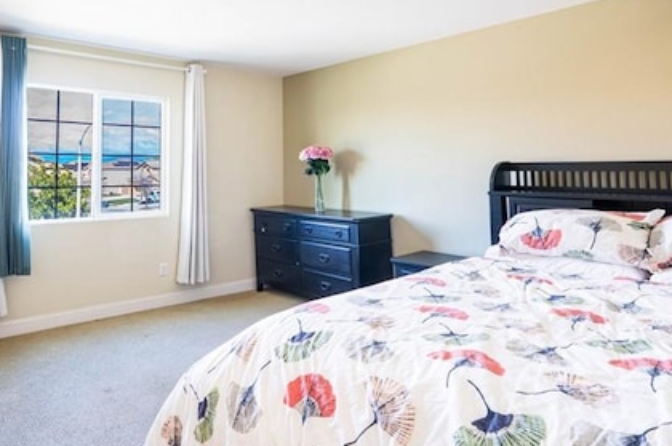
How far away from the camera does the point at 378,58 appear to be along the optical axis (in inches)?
161

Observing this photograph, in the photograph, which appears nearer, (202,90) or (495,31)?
(495,31)

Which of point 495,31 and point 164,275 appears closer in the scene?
point 495,31

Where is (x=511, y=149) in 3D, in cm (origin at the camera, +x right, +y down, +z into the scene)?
(120, -52, 343)

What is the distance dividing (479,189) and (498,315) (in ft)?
6.60

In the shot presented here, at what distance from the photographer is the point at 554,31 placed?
3.18 metres

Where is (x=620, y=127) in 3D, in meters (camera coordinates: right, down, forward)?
(1.68, -0.58, 3.01)

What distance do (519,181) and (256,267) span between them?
8.45 feet

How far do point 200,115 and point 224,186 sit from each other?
736mm

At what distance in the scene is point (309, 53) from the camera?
3969 millimetres

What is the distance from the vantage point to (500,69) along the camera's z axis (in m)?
3.42

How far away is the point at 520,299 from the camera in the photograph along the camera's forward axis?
6.44ft

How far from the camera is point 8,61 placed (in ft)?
9.88

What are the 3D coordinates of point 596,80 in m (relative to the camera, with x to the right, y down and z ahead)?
(1.58, -0.88, 3.07)

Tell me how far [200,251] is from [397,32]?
8.04 ft

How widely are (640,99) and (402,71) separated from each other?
167cm

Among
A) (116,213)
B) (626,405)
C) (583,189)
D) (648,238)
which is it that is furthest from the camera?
(116,213)

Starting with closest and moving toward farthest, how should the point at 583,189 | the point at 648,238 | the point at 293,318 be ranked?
the point at 293,318 → the point at 648,238 → the point at 583,189

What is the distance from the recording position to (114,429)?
2.11 meters

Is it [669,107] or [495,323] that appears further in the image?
[669,107]

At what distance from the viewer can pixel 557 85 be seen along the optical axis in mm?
3205

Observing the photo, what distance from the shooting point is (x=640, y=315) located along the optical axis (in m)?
1.76

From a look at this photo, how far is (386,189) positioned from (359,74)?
1.08 metres
